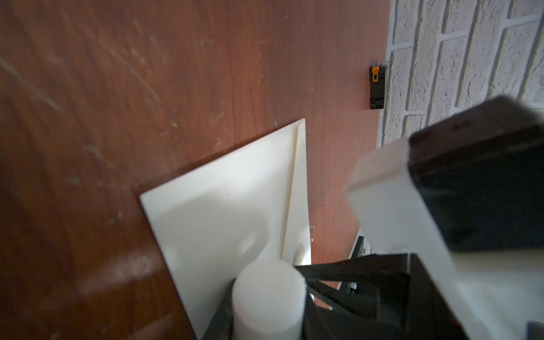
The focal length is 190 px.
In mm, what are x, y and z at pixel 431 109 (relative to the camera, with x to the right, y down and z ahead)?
(409, -158, 473)

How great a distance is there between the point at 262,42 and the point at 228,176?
6.3cm

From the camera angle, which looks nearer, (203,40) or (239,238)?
(203,40)

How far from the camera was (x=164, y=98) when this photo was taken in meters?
0.059

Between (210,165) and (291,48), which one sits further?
(291,48)

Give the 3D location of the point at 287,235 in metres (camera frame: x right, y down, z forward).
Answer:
(0.015, 0.039, 0.137)

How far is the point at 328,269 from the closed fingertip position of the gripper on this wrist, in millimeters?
59

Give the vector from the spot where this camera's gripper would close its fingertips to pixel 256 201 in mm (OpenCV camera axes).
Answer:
(-5, -39, 8)

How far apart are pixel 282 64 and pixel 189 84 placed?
0.064 m

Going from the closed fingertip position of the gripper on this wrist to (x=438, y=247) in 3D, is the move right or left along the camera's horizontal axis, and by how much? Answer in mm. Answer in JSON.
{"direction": "right", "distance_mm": 48}

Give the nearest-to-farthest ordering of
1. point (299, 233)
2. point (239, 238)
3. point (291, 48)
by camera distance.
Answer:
point (239, 238) → point (291, 48) → point (299, 233)

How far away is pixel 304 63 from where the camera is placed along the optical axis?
130mm

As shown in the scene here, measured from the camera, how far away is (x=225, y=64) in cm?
7.6

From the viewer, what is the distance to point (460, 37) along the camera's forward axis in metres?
0.410

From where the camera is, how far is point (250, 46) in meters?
0.087

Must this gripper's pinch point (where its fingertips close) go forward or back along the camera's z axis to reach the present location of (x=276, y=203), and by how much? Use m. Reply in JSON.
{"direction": "forward", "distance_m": 0.025}

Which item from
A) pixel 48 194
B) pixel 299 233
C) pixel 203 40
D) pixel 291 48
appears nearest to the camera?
pixel 48 194

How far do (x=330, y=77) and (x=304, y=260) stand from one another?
0.157 meters

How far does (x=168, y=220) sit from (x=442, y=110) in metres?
0.629

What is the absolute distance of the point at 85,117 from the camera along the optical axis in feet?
0.149

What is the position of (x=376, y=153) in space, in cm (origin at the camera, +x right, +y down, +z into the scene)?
(3.7, -0.8, 6.5)

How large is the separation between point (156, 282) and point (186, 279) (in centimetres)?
1.1

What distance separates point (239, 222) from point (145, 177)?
0.047 meters

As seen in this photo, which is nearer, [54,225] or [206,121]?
[54,225]

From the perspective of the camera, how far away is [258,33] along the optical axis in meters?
0.090

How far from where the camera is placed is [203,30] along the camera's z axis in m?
0.067

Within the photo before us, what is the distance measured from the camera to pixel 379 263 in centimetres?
11.5
